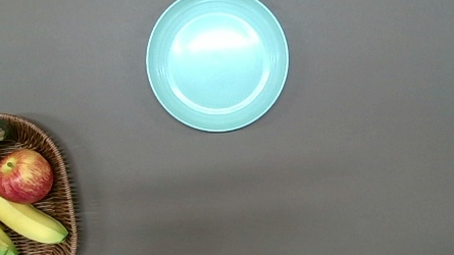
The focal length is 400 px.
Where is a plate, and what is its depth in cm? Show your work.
Pixel: (217, 53)
Edge pixels: (146, 59), (288, 59)
Size in pixels = 288 − 146 = 142 px
True size ≈ 19.7 cm
Distance = focal length × true size / size in pixels = 400 × 19.7 / 142 = 55.5 cm
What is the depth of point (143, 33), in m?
0.572
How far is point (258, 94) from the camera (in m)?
0.565
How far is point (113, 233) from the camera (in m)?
0.598
